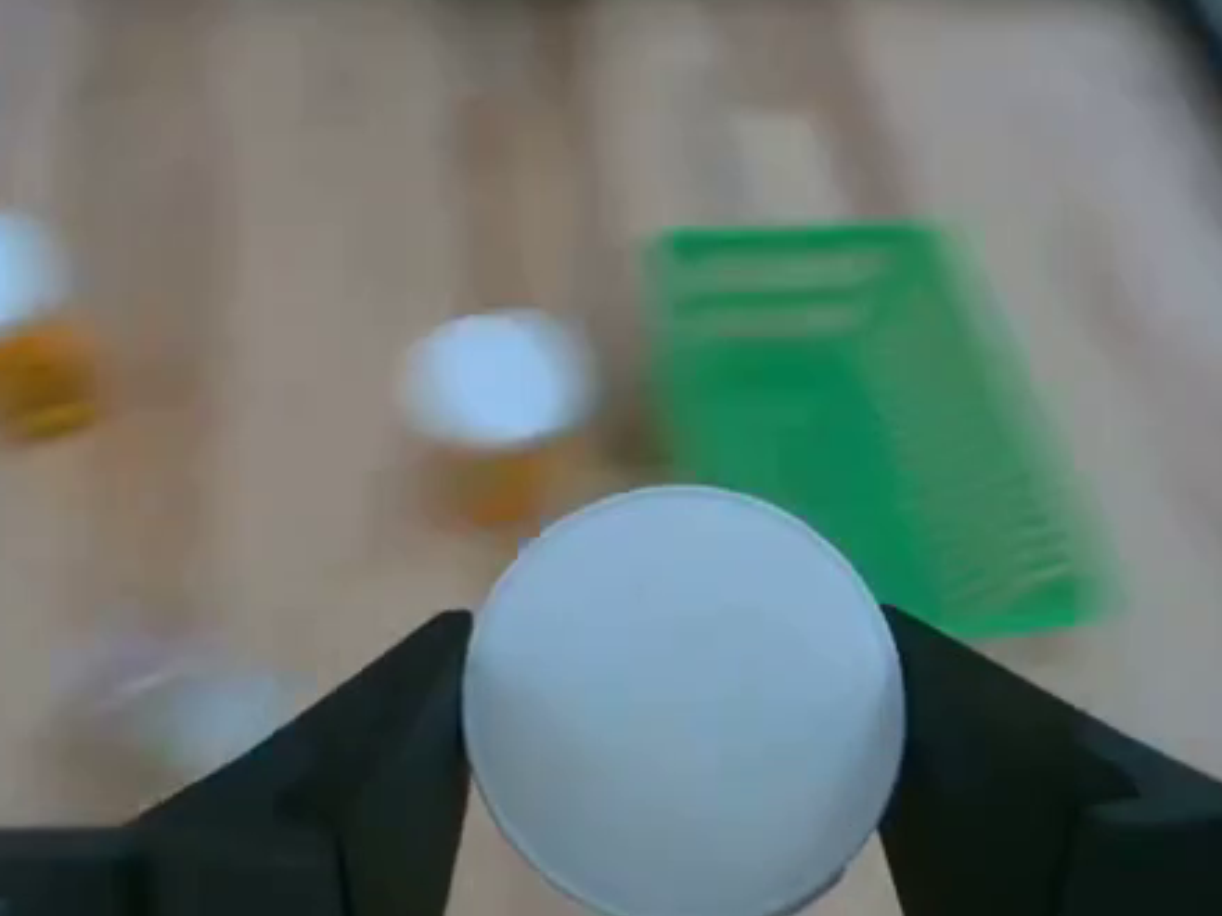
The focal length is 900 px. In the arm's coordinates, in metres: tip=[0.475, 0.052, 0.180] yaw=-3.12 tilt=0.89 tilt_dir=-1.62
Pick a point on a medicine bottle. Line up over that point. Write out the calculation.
Medicine bottle: pixel (680, 711)
Where the gripper would land: (639, 643)
Error right in the image ~ 0.000 m
Error up in the image ~ -0.014 m
Image right, in the arm's axes = (cos(yaw), sin(yaw)) = (cos(-3.12), sin(-3.12)) = (-1.000, -0.022)
Image up, in the arm's axes = (-sin(yaw), cos(yaw)) = (0.022, -1.000)
Move = error right * image right + error up * image up = 0.000 * (-1.000, -0.022) + (-0.014) * (0.022, -1.000) = (0.000, 0.014) m
Goal = tip + move = (0.475, 0.052) + (0.000, 0.014) = (0.475, 0.066) m
Length of the move = sqrt(0.000**2 + 0.014**2) = 0.014 m
Lined up to begin with (within 0.02 m)? 0.014 < 0.02, so yes
